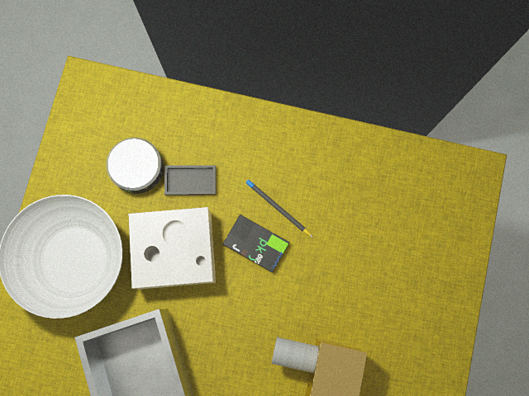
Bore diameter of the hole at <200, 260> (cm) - 1.5 centimetres
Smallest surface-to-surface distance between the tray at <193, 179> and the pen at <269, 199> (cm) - 4.7 centimetres
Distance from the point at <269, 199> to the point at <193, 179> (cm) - 12.5 centimetres
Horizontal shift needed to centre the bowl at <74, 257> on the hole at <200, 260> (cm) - 20.0 centimetres
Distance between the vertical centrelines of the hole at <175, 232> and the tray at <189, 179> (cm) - 9.0 centimetres
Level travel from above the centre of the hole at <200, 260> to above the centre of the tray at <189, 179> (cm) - 13.3 centimetres
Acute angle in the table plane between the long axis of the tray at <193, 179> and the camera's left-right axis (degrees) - 0°
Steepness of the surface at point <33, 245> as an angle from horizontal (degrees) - 50°
